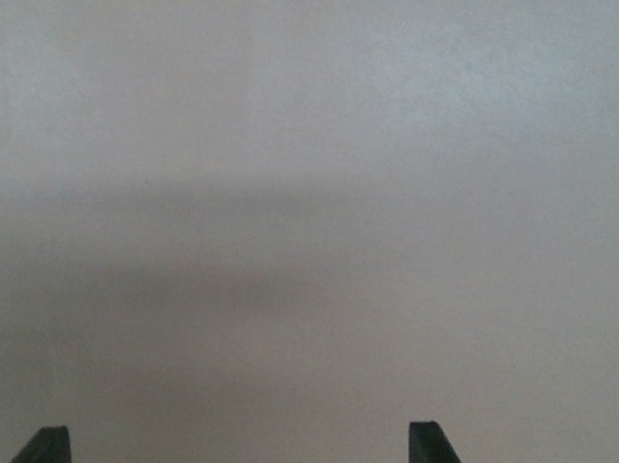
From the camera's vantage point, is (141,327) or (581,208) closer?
(581,208)

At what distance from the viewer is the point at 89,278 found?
2.066ft

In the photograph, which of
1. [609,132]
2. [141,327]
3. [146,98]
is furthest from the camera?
[141,327]

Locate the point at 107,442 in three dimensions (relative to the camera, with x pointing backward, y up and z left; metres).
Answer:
(-0.663, -0.248, 0.237)

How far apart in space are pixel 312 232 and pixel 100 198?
0.234 m

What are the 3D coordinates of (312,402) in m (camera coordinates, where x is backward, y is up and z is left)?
(-0.630, -0.187, -0.002)

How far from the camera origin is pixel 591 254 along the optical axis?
1.883 feet

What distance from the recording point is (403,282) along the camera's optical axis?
0.597 meters

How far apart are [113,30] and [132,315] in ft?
1.005

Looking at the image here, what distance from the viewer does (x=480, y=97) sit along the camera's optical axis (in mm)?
558

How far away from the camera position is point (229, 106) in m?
0.582

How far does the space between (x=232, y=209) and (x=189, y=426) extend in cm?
25.5

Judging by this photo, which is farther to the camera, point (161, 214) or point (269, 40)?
point (161, 214)

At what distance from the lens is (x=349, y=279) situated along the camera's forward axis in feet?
1.975

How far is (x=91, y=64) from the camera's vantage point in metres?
0.587

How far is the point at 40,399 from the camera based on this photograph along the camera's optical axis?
2.172 ft

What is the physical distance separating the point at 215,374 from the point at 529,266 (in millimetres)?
349

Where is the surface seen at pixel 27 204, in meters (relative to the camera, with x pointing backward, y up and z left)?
(-0.621, 0.031, 0.314)

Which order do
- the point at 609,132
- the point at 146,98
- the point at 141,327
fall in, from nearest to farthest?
the point at 609,132 < the point at 146,98 < the point at 141,327

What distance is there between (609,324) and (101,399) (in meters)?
0.552

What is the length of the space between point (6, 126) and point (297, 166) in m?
0.323

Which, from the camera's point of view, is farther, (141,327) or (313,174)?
(141,327)

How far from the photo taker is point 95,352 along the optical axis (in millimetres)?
644
